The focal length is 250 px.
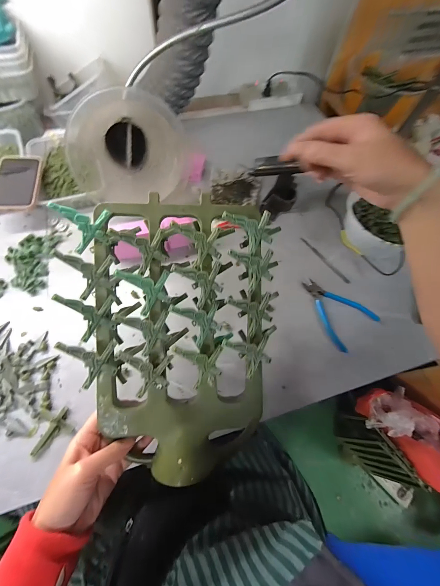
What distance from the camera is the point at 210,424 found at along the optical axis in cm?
31.5

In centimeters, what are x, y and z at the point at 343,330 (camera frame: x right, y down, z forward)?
(23.0, 6.9, 47.0)

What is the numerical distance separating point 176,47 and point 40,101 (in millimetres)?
422

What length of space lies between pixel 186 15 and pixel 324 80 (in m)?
0.54

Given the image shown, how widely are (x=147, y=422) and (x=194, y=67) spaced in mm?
678

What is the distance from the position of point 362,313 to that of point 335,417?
31.81 inches

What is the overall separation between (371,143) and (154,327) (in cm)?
29.6

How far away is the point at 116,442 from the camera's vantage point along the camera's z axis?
1.004 feet

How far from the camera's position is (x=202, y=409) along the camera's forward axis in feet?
1.04

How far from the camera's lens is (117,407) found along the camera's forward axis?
0.31m

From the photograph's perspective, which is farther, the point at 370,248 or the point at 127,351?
the point at 370,248

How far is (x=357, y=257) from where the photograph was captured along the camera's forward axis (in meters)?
0.53

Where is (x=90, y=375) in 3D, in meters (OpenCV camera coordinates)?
(-0.145, 0.093, 0.284)

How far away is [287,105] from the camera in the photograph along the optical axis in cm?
76.1

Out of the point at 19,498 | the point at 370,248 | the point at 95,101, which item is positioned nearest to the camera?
the point at 19,498

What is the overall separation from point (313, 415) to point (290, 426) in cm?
10.9

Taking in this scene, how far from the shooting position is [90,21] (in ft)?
2.10

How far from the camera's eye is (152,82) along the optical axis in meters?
0.56

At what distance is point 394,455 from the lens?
73.2cm

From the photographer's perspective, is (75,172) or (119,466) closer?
(119,466)

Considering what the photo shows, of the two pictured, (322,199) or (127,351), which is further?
(322,199)

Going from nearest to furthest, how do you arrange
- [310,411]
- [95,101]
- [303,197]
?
[95,101]
[303,197]
[310,411]

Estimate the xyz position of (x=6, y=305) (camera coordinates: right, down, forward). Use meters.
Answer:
(-0.393, 0.023, 0.465)
